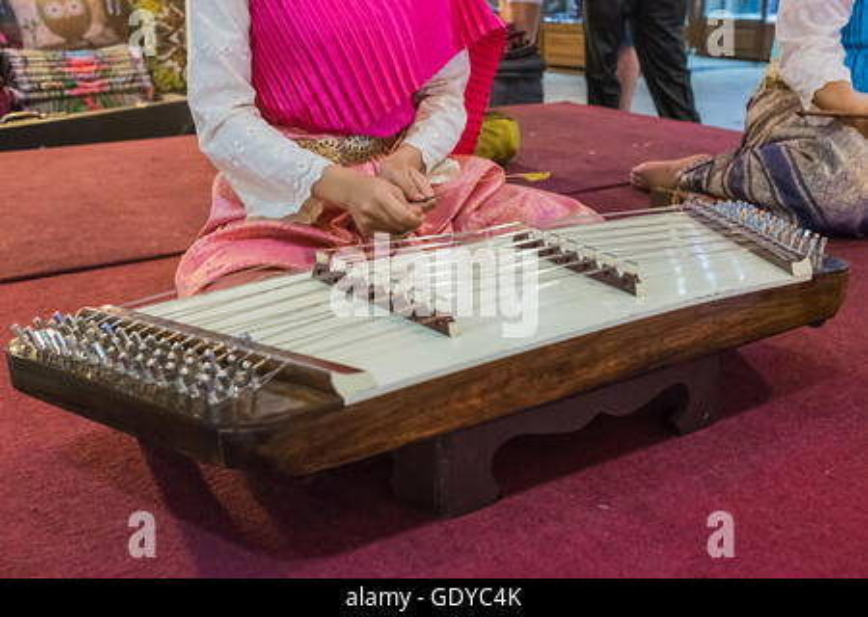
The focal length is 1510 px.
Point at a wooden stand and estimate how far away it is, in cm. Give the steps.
Position in the image: (473, 448)
Edges: (392, 486), (716, 375)
Size in pixels = √((716 - 392)² + (486 - 375)²) = 342 px
True size ≈ 33.2 cm
Depth = focal length × true size / size in pixels = 1510 × 33.2 / 342 = 146.6 cm
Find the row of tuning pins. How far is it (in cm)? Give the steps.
Position in the image: (143, 361)
Edges: (12, 328), (257, 388)
Size in pixels = √((257 - 12)² + (388 - 328)²) = 252 px
True size ≈ 22.9 cm
Depth = focal length × true size / size in pixels = 1510 × 22.9 / 252 = 137.2 cm
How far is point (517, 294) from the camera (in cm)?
149.1
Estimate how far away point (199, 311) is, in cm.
148.9
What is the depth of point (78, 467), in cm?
157.3
